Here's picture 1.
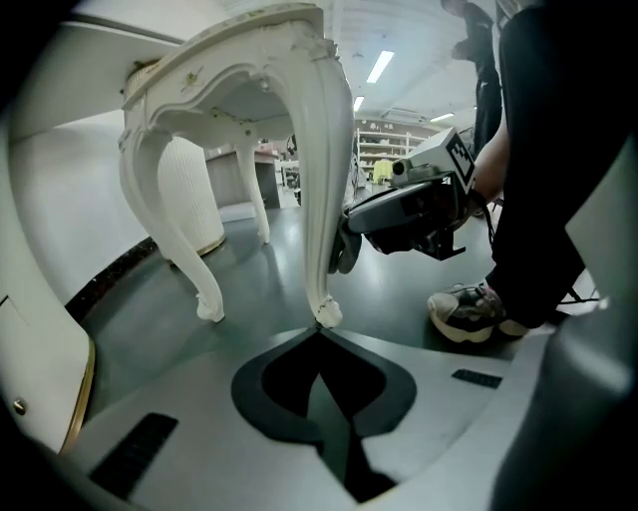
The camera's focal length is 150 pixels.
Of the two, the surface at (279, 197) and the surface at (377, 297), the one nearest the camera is the surface at (377, 297).
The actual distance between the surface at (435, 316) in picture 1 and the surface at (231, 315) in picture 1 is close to thirty-eight centimetres.
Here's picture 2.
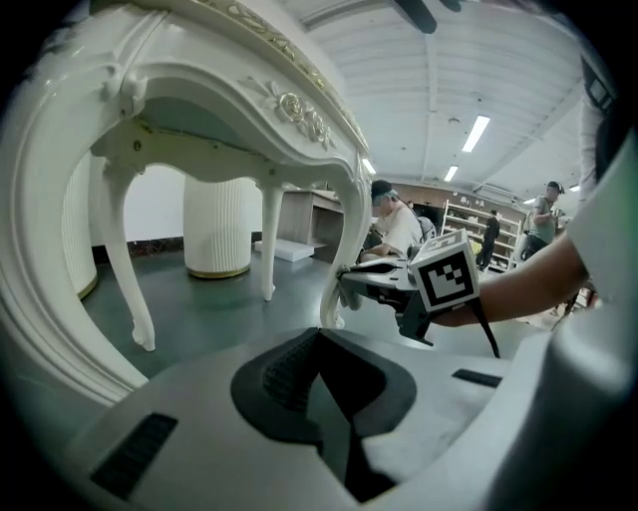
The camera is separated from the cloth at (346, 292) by twenty-six centimetres.
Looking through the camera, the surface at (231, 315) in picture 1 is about twenty-eight centimetres away.
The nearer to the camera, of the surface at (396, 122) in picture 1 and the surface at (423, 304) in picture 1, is the surface at (423, 304) in picture 1.
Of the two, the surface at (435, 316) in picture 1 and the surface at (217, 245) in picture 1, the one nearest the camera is the surface at (435, 316) in picture 1.
